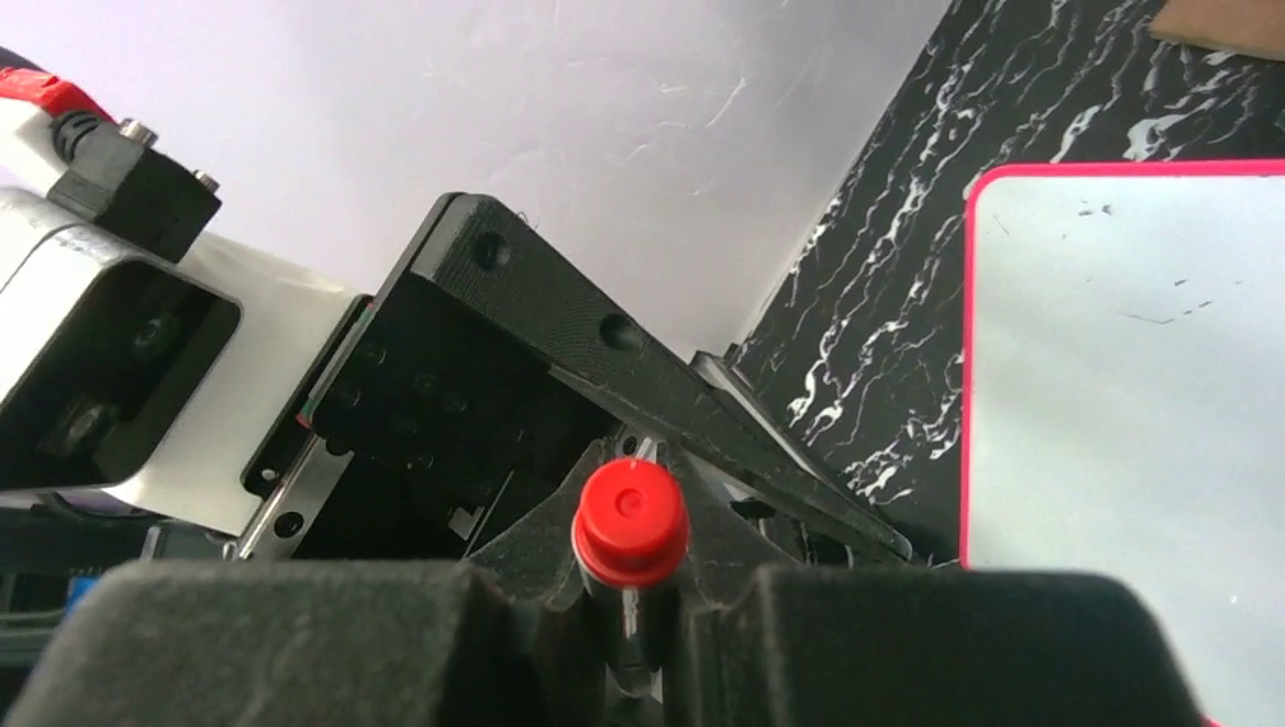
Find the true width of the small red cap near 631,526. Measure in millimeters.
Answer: 14 millimeters
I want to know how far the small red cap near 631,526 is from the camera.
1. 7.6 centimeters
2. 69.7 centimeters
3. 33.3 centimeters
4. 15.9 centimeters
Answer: 1
